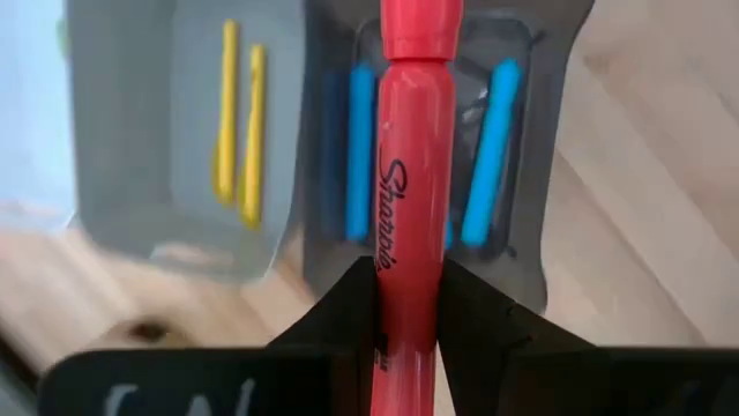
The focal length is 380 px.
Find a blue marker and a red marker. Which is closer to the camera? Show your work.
Blue marker: pixel (506, 74), depth ≈ 23.9 cm
Red marker: pixel (422, 23), depth ≈ 7.9 cm
Comparison: 7.9 < 23.9
Answer: red marker
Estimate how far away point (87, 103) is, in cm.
23.5
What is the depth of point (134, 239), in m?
0.263
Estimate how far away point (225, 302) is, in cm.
33.4
